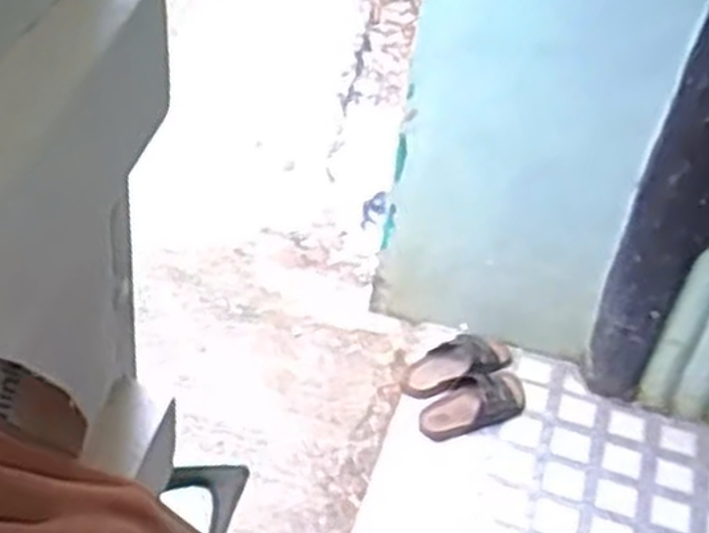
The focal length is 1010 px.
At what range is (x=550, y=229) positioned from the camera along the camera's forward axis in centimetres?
213.1

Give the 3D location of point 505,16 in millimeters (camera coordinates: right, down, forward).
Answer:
(251, -430, 1850)

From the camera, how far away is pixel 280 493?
199.7 cm

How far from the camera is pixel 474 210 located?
2.162 meters

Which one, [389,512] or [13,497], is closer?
[13,497]

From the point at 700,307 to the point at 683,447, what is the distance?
1.081ft

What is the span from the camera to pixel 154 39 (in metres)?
0.460

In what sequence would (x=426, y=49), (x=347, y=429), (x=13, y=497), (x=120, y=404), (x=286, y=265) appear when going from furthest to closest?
(x=286, y=265)
(x=347, y=429)
(x=426, y=49)
(x=120, y=404)
(x=13, y=497)

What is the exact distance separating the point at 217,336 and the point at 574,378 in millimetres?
786

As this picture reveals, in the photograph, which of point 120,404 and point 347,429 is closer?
point 120,404

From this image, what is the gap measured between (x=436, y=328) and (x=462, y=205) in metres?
0.356

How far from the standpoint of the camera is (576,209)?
206.9 cm

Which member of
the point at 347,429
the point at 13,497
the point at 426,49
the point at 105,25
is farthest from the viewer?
the point at 347,429

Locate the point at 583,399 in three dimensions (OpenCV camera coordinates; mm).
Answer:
(483, 291, 2287)

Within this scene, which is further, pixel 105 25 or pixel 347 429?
pixel 347 429

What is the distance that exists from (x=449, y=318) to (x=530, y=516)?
1.636ft

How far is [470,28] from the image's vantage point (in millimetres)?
1888

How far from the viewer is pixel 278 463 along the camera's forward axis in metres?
2.058

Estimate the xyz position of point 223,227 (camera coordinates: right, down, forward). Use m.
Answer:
(-0.352, -0.102, 2.697)

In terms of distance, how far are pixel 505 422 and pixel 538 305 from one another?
10.51 inches

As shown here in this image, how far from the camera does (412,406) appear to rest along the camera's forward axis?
2192 mm

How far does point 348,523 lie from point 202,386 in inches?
17.87

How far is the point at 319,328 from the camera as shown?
2.353m
